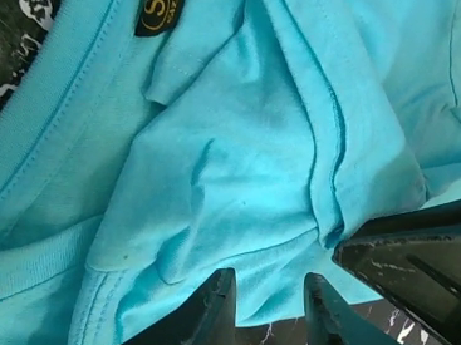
- Distance of the black label from the gripper fingertips?
- 9.0 cm
- In this wrist-cam shot, is the cloth seen at x=356, y=69 on the left or the right side of the fingers?
- right
- How much further along its pointing direction must the tool tip go to reach the level of the cloth seen at x=356, y=69?
- 9.1 cm
